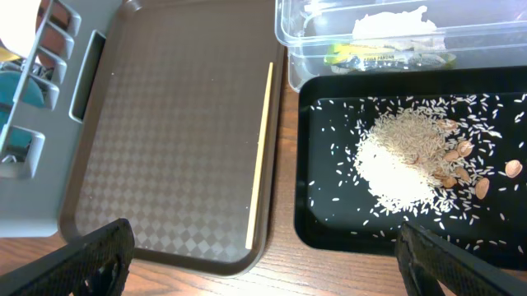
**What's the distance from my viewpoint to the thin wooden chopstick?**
It's 32.0cm away.

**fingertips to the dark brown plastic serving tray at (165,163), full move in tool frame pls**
Go 13.2cm left, 10.1cm down and 25.1cm forward.

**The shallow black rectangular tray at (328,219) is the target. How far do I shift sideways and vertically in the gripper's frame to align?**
Go 7.4cm right and 12.6cm down.

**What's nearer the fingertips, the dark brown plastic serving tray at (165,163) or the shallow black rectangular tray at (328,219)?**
That would be the shallow black rectangular tray.

